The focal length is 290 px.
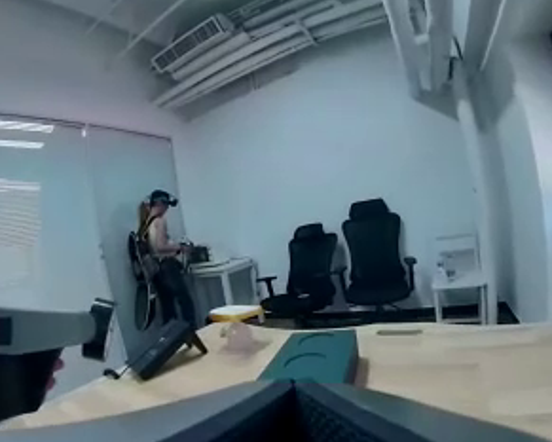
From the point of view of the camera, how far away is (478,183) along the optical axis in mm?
1750

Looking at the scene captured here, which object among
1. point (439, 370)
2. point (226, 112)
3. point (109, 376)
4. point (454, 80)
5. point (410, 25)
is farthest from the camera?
point (226, 112)

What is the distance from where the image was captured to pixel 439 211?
2294mm

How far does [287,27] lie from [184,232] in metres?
2.60

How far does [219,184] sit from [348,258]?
173.5cm

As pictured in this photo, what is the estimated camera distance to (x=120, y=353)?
2.54 metres

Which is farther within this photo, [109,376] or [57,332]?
[109,376]

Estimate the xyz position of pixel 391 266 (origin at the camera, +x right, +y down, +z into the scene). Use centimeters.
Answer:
(102.0, 39.7, 237.9)

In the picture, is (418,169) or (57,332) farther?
(418,169)

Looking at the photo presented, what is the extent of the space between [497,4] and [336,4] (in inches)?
58.78

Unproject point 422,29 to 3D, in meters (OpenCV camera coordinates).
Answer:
(1.196, -1.639, 2.008)

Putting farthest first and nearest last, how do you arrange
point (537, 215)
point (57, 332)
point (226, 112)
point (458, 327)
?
point (226, 112)
point (537, 215)
point (458, 327)
point (57, 332)

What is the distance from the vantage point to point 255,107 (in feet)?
10.32

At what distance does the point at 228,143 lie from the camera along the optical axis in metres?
3.32

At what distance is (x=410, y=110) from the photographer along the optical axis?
237.7 centimetres

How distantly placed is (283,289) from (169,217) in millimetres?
1638

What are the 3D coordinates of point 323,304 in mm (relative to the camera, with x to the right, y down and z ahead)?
(393, 696, 2298)

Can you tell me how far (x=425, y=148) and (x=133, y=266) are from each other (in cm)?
290.7

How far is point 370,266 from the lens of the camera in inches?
97.01

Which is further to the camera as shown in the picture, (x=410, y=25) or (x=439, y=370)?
(x=410, y=25)

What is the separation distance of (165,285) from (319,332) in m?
2.25

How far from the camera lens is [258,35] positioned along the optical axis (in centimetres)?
250.7

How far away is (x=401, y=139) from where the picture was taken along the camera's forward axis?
2430 millimetres
